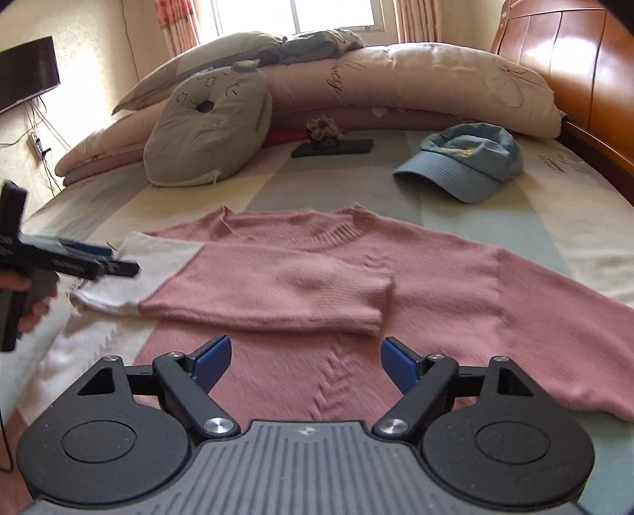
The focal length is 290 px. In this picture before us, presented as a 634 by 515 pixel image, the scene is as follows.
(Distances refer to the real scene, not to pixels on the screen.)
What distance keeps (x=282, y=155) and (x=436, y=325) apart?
19.60 inches

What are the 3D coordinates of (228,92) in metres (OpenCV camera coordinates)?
(-0.170, -0.389, 0.541)

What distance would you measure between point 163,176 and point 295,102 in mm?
342

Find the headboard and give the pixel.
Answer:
(575, 71)

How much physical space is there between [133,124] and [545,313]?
1118mm

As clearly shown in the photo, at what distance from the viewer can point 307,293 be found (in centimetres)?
24.6

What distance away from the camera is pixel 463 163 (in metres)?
0.361

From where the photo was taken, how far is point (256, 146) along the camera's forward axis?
547 mm

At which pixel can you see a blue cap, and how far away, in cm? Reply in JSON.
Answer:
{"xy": [463, 161], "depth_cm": 36.1}

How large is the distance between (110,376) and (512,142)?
56.4cm

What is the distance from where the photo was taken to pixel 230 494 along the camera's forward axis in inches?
1.42

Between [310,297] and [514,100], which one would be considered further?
[514,100]

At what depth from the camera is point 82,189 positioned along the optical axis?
82.2 cm

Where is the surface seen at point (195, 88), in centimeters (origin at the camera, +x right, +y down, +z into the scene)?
(-26.9, -44.6, 57.8)

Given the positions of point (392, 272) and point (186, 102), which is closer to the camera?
point (392, 272)

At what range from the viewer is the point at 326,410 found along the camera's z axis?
17.2 cm

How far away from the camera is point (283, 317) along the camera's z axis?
225 millimetres

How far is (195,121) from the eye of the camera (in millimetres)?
552

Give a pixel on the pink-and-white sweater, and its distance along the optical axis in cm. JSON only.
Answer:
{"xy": [317, 277], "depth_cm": 25.6}

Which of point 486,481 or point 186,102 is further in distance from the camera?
point 186,102

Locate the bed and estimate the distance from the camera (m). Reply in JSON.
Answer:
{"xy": [495, 213], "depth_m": 0.317}
